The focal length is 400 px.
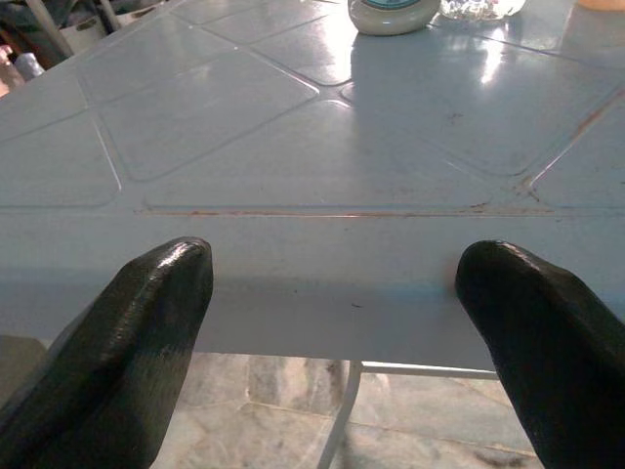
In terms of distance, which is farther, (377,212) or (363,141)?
(363,141)

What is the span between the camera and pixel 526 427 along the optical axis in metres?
0.077

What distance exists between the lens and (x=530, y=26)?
24.6 cm

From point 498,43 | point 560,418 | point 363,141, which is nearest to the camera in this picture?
point 560,418

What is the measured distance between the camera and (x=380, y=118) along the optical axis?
0.178 meters

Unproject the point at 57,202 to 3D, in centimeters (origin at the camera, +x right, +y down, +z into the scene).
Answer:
(-10.6, -1.3, 16.2)

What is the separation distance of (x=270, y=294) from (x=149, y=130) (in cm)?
13.5

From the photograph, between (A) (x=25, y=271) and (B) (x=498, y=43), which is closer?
(A) (x=25, y=271)

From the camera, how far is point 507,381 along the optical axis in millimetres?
83

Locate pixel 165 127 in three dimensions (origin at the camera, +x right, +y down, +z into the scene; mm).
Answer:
(-77, -55, 203)

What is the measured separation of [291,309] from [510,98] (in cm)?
14.0

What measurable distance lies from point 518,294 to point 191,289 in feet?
0.228

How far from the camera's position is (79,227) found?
0.478 feet

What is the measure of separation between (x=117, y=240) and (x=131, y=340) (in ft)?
0.279

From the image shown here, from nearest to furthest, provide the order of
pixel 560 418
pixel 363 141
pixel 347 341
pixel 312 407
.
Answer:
pixel 560 418 → pixel 347 341 → pixel 363 141 → pixel 312 407

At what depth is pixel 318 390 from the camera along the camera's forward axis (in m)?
0.874

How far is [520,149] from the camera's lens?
14.7 centimetres

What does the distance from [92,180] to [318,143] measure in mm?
100

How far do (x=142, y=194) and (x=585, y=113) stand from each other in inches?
7.13

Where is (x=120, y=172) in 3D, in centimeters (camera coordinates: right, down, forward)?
(-8.6, -2.7, 17.3)

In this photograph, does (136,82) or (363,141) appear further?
(136,82)

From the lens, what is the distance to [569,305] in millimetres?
67

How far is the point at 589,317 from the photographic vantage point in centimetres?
6.5
